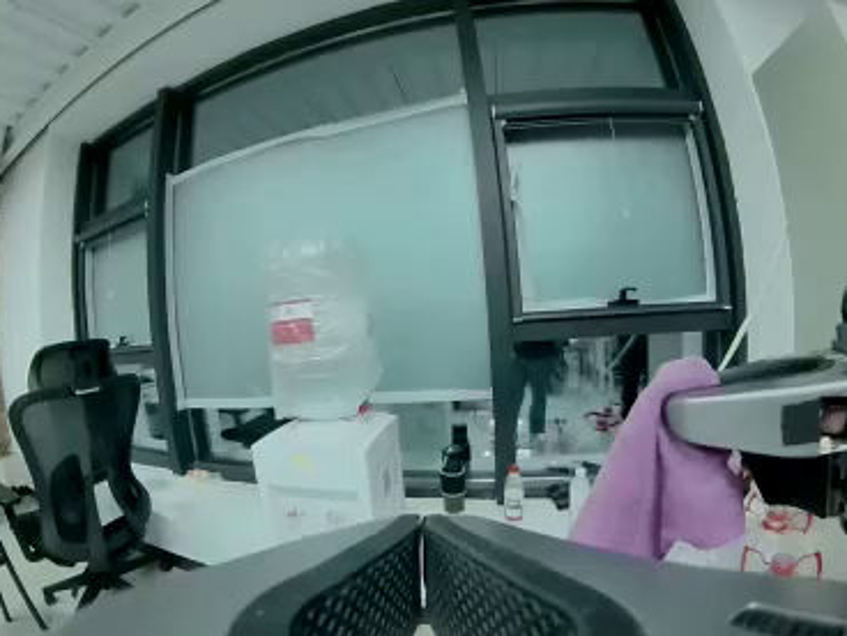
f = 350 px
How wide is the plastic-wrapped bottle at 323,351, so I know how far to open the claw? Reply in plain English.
232 mm wide.
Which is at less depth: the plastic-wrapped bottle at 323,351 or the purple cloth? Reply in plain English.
The purple cloth.
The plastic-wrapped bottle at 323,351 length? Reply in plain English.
My estimate is 406 mm.
